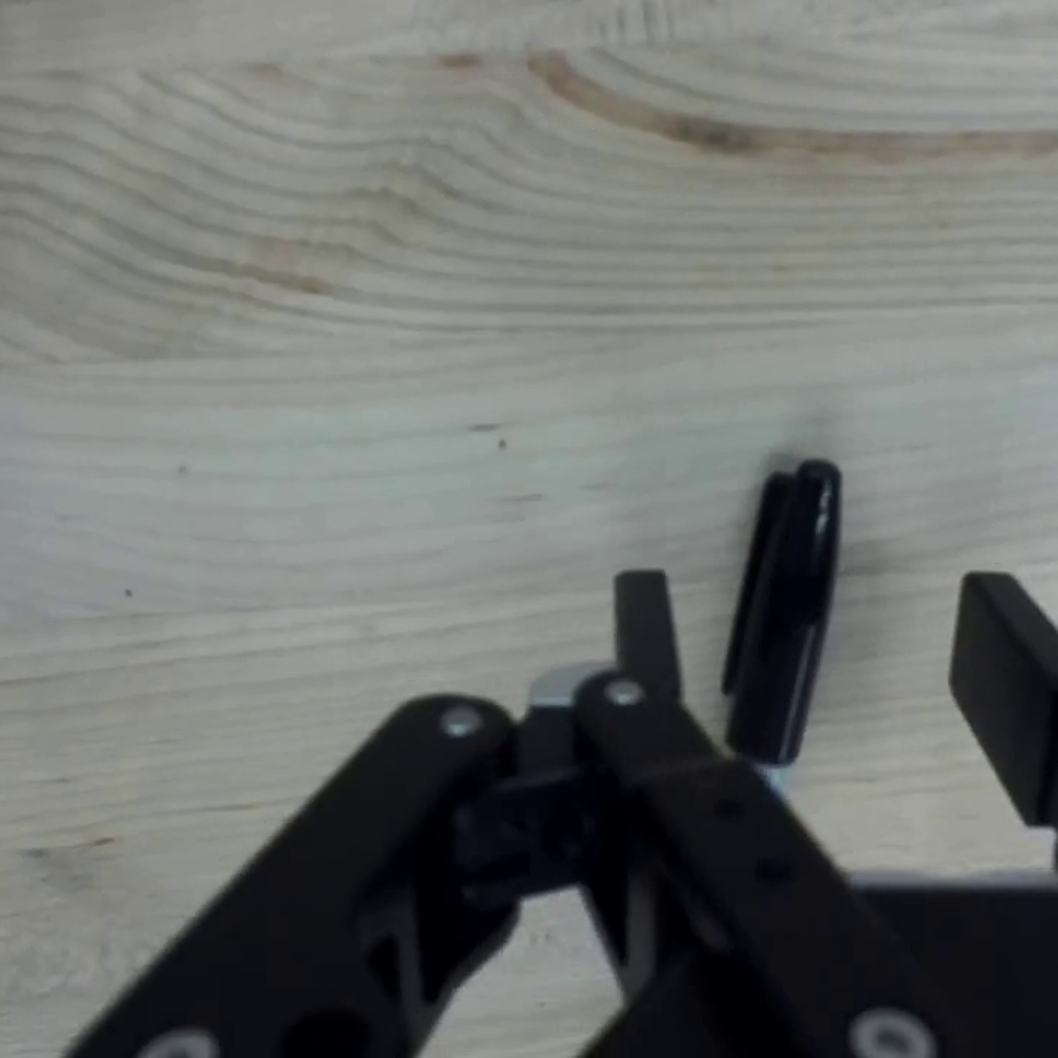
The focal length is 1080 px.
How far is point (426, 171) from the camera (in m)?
0.162
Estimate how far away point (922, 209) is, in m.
0.166
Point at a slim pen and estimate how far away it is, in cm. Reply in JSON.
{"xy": [795, 617], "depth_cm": 17.4}
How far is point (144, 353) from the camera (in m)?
0.168
